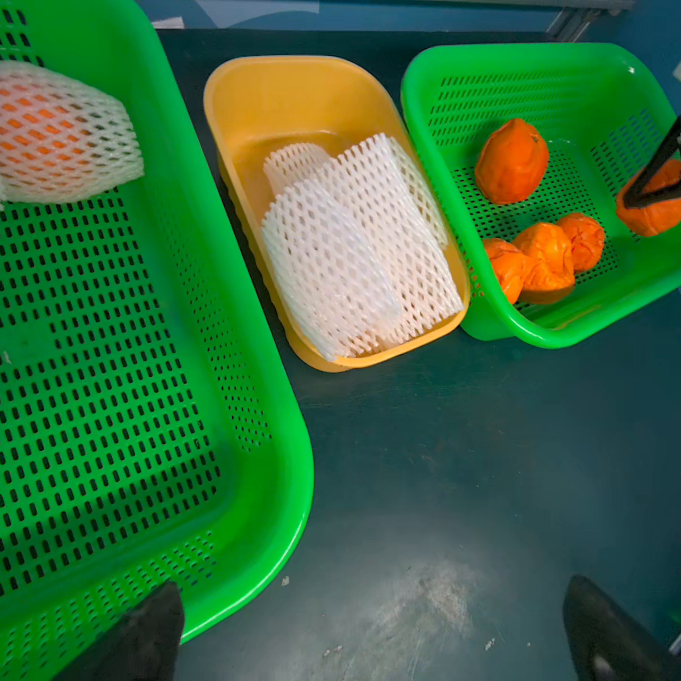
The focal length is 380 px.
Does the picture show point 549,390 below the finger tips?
no
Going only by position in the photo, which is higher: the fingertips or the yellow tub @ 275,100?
the yellow tub @ 275,100
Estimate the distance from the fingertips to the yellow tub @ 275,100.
approx. 35.5 cm
